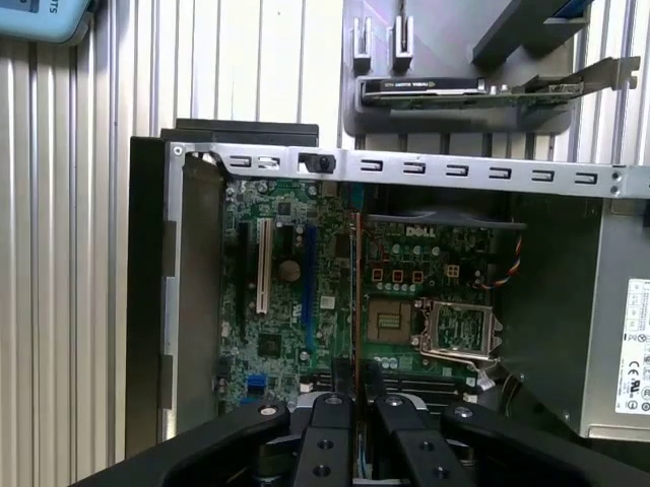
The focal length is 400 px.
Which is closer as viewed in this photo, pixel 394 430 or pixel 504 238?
pixel 394 430

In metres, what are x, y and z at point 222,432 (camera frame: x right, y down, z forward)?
(-0.025, 0.045, 0.097)

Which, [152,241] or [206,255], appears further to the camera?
[206,255]

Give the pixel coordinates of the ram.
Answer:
[356,294]

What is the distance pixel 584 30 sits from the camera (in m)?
0.36

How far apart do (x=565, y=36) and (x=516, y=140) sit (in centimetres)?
9.2

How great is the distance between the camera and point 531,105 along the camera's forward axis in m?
0.33

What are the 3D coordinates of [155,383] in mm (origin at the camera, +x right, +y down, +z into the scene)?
(-96, 76, 225)

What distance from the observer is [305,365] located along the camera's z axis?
379 mm

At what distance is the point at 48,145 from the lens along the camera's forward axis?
1.266ft

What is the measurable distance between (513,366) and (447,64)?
266 mm

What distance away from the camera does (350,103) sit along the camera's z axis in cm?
36.8

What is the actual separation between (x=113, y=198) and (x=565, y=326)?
1.290 feet

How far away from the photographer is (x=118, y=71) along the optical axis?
0.38 m

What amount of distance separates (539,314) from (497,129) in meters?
0.18

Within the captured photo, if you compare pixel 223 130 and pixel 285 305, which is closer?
pixel 223 130

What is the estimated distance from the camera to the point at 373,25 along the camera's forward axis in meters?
0.36

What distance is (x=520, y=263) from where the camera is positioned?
317mm
